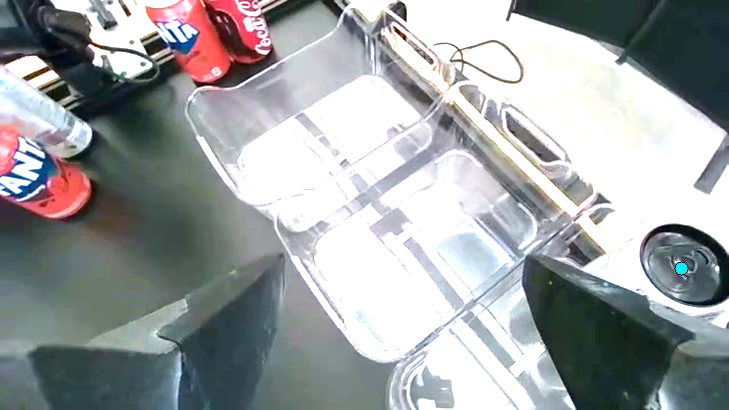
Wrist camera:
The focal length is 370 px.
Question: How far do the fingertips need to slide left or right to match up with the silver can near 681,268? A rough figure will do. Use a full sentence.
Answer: The lateral offset of the silver can near 681,268 from the gripper fingertips is 19 centimeters to the right.

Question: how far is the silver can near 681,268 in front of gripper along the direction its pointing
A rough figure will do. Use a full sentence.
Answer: In the pointing direction, the distance still to close between the jaws and the silver can near 681,268 is 11 centimeters.

